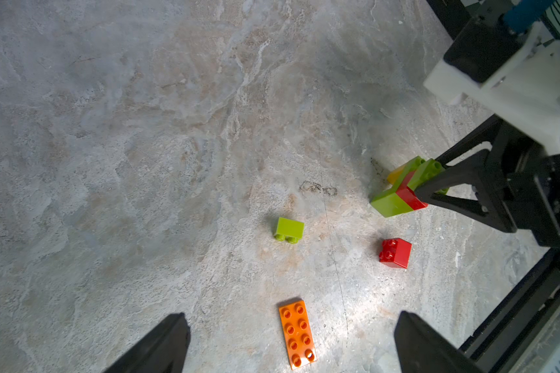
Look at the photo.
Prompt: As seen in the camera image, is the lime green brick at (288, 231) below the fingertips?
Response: no

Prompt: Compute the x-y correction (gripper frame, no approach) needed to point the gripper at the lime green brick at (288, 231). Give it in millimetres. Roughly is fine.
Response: left by 2 mm / down by 61 mm

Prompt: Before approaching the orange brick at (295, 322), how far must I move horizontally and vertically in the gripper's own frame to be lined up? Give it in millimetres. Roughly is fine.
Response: right by 6 mm / down by 151 mm

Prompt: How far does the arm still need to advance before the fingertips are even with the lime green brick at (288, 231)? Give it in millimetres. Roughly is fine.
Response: 153 mm

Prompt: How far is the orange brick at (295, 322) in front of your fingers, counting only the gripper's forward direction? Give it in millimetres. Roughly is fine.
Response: 108 mm

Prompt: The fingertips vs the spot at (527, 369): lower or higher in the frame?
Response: higher

